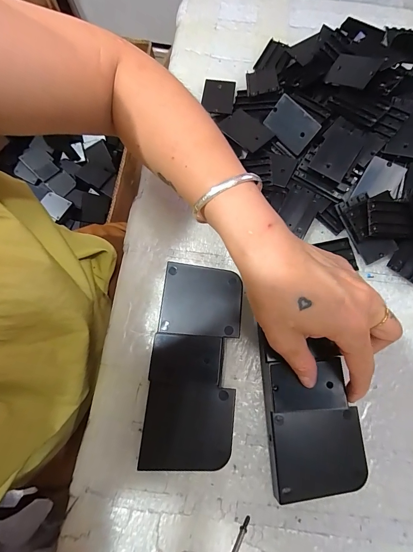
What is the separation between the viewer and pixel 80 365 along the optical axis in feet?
0.939

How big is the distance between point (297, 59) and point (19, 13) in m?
0.285

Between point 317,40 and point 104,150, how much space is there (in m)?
0.793

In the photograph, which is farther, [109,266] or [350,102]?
[109,266]

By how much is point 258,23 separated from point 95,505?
55.0cm

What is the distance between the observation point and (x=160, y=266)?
30.8cm

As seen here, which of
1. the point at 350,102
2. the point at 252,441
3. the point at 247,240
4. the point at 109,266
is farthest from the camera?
the point at 109,266

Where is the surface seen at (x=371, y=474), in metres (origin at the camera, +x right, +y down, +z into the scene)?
(0.138, 0.164, 0.250)

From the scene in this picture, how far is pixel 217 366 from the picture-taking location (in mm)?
252

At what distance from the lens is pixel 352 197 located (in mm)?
301

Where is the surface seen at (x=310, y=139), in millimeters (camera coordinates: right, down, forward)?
(111, -144, 309)

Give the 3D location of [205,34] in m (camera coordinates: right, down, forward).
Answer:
(0.001, -0.314, 0.387)

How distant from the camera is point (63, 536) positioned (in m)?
0.257

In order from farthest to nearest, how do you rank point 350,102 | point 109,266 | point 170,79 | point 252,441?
point 109,266 → point 350,102 → point 252,441 → point 170,79

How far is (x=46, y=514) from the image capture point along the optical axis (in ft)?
2.421

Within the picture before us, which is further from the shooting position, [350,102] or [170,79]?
[350,102]

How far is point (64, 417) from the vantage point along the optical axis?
0.282 meters

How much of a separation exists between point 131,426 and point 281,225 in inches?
8.26

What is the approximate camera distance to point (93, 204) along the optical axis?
965mm

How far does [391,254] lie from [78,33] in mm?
317

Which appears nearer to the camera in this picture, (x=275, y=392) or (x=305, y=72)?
(x=275, y=392)

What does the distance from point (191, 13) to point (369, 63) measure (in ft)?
0.796

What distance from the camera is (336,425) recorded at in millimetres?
243
